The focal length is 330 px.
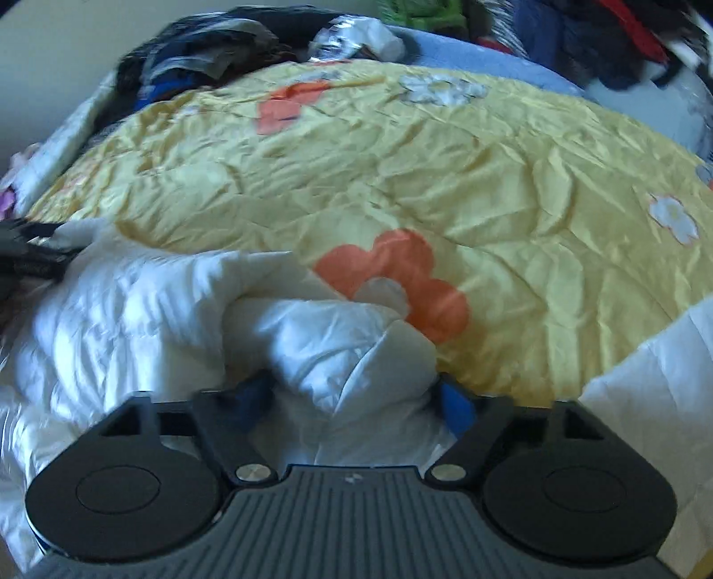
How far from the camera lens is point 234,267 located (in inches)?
5.20

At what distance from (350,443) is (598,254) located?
21.5 cm

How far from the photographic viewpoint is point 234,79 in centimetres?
50.0

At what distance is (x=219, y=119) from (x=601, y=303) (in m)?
0.481

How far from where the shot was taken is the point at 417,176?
26.2cm

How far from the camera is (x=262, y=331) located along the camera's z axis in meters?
0.127

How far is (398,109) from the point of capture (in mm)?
331

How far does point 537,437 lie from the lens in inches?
2.90

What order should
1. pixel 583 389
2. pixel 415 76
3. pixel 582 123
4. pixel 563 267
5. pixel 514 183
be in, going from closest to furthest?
pixel 583 389, pixel 563 267, pixel 514 183, pixel 582 123, pixel 415 76

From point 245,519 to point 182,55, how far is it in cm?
72.8

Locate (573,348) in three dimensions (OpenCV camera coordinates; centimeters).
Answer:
(13.1, 2.9, 16.4)

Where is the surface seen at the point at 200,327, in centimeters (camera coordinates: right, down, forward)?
(-6.1, 1.1, 12.3)

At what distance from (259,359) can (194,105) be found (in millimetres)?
539

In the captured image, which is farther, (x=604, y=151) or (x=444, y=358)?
(x=604, y=151)

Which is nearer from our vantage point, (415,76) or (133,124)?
(415,76)

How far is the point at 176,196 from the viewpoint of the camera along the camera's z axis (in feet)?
1.026

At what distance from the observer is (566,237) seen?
8.11 inches

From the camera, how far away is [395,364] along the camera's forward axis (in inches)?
4.64

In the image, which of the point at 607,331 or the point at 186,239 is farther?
the point at 186,239

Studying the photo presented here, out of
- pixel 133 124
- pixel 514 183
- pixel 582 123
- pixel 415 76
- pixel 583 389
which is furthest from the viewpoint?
pixel 133 124

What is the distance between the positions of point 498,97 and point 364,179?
234 mm

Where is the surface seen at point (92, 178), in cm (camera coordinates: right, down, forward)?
(-42.3, -19.8, 39.0)

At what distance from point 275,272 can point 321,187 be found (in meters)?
0.155
